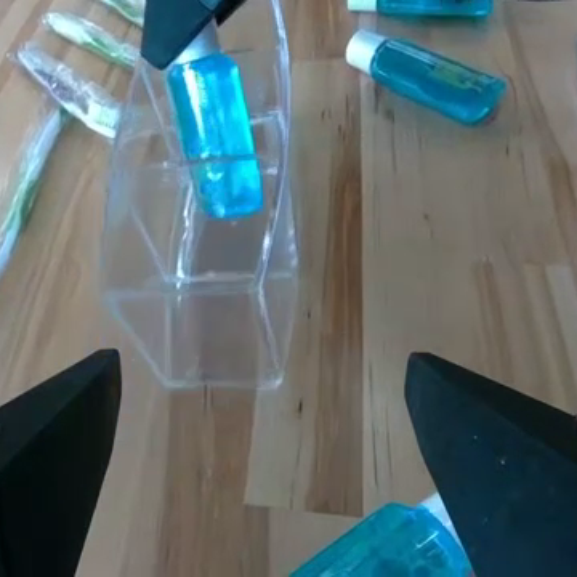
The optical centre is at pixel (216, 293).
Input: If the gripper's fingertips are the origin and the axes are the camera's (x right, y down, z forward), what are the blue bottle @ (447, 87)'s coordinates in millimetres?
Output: [118, -132, 174]
